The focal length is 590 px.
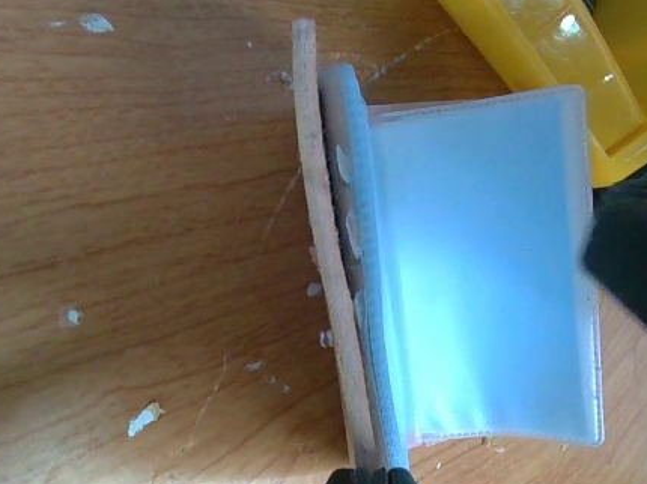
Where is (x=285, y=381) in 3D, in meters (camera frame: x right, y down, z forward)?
(-0.010, 0.037, 0.153)

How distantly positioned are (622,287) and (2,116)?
121 mm

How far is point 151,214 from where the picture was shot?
0.132m

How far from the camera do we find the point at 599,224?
4.33 inches

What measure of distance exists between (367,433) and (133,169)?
76 millimetres

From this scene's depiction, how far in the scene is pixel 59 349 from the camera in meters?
0.118

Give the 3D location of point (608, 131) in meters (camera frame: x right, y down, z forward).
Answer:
(0.100, -0.039, 0.204)

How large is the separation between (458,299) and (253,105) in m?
0.070

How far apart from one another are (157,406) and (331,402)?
52 mm

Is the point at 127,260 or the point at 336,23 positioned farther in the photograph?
the point at 336,23

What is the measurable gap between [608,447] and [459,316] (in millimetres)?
199

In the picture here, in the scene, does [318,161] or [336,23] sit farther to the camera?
[336,23]

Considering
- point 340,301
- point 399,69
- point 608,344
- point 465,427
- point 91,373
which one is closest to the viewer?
point 340,301

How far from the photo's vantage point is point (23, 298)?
0.114m

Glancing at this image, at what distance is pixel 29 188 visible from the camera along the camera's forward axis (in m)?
0.116

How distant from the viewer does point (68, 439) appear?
0.385ft

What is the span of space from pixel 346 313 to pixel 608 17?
209 millimetres

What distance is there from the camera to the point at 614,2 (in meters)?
0.243

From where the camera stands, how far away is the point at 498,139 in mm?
138

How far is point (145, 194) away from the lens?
0.430ft

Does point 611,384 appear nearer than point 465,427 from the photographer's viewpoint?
No

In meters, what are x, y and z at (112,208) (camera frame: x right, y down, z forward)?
(-0.044, -0.007, 0.126)

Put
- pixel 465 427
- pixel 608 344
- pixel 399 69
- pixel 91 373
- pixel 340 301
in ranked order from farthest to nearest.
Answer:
pixel 608 344
pixel 399 69
pixel 465 427
pixel 91 373
pixel 340 301
